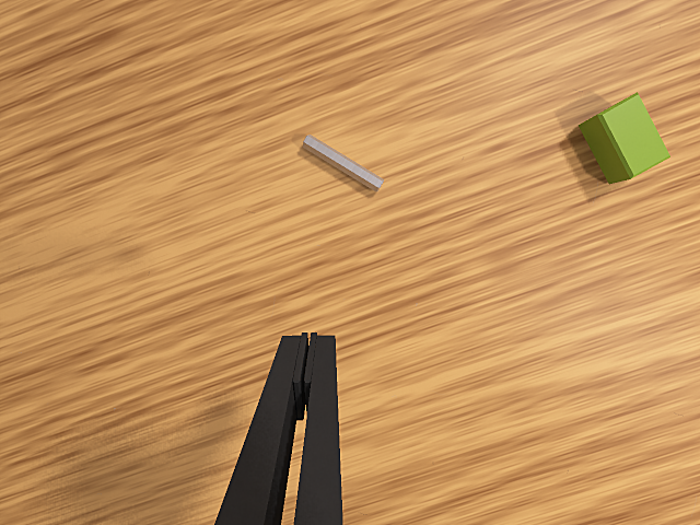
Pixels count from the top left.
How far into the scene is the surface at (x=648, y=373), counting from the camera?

169 mm.

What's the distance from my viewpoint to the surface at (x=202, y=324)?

174 mm.

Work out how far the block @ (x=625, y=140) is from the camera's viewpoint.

147 mm.

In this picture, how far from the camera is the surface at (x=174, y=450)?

179 mm.

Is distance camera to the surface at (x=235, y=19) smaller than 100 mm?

No.

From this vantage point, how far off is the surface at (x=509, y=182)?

165 mm.

